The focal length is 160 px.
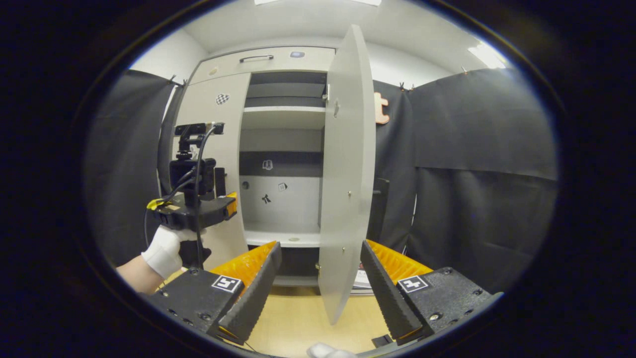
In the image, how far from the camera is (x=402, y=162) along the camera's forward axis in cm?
46.3

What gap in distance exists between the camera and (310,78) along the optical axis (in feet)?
0.619

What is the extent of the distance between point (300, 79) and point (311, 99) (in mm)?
70

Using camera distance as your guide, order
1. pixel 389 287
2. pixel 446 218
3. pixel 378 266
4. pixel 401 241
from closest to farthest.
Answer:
pixel 389 287 → pixel 378 266 → pixel 446 218 → pixel 401 241

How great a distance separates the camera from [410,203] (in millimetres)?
491

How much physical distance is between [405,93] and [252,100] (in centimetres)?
52.0

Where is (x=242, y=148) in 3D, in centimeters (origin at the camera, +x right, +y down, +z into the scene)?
(-14.6, -7.5, 27.3)

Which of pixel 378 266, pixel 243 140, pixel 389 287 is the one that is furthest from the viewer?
pixel 243 140

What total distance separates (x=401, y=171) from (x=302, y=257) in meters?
0.411

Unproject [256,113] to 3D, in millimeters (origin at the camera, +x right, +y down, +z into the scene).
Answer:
(-80, -101, 174)

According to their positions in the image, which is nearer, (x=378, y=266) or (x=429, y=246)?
(x=378, y=266)

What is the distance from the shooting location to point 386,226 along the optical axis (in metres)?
0.497

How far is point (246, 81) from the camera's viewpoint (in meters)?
0.150

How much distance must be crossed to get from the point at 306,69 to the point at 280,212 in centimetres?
29.2

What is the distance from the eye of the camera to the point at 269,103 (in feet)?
0.823

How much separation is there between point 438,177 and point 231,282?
0.547 m

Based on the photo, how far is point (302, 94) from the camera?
10.03 inches

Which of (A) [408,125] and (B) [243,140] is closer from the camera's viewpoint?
(B) [243,140]

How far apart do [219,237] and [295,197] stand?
6.76 inches

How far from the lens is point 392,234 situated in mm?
506

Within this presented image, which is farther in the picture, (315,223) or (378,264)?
(315,223)

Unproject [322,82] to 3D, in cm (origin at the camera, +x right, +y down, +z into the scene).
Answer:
(0.6, -17.7, 20.1)

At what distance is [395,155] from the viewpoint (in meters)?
0.457
